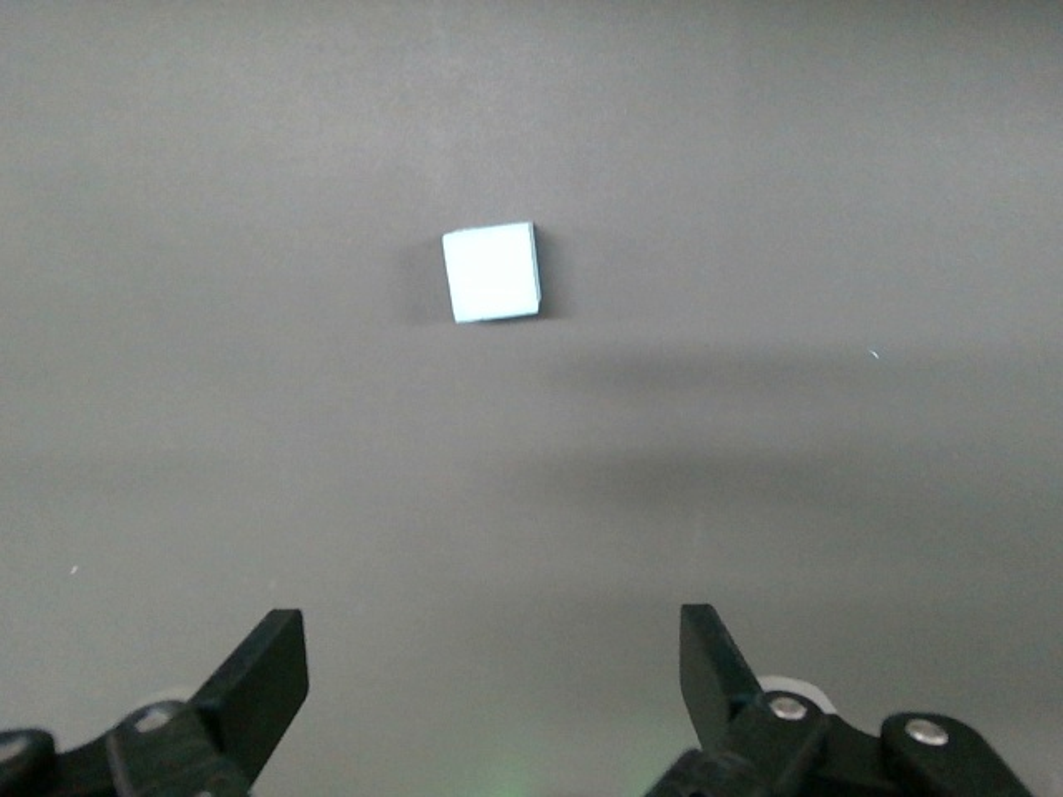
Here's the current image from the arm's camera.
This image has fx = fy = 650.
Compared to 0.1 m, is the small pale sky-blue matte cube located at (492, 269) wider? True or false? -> false
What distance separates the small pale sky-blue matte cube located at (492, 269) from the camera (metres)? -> Approximately 0.465 m.
